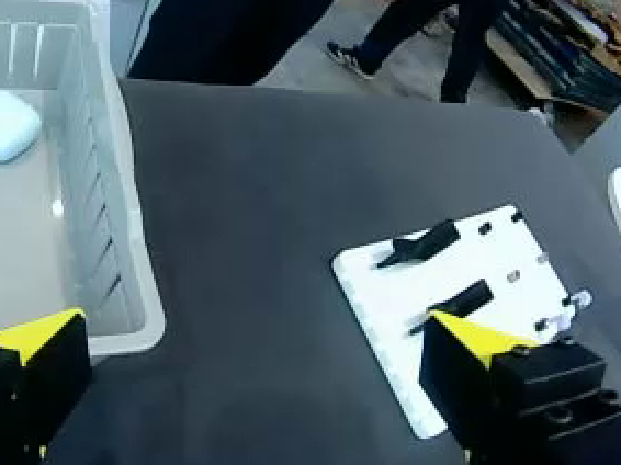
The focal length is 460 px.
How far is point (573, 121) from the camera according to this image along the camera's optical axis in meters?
3.17

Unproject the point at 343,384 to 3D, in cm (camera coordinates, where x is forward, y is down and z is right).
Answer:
(28.6, 9.9, 2.3)

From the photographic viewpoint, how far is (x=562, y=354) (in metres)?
0.08

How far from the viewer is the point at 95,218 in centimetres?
22.2

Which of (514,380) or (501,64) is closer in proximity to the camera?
(514,380)

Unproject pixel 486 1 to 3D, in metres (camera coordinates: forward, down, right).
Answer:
(1.697, -0.944, 0.784)

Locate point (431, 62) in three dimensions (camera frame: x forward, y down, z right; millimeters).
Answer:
(2582, -991, 748)

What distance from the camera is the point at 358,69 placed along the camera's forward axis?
6.890 feet

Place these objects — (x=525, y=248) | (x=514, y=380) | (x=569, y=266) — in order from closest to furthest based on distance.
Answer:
(x=514, y=380)
(x=525, y=248)
(x=569, y=266)

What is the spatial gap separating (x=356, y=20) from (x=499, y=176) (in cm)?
217.5

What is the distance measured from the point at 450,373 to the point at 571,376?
0.03m

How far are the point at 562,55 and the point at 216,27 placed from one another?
2.72m

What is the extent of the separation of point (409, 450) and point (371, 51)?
201.7 cm

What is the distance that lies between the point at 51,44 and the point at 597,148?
1.57m

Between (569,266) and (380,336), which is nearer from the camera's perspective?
(380,336)

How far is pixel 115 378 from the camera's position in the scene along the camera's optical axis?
21.5 centimetres

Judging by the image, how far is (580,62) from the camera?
2.50m

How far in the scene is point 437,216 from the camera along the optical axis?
1.469 feet

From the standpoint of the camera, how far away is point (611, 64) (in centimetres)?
267.2

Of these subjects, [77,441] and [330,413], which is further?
[330,413]

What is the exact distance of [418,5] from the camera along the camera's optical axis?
72.63 inches

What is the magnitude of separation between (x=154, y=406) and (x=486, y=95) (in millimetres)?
2814

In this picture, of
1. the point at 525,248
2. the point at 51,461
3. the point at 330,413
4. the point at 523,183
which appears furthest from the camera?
the point at 523,183
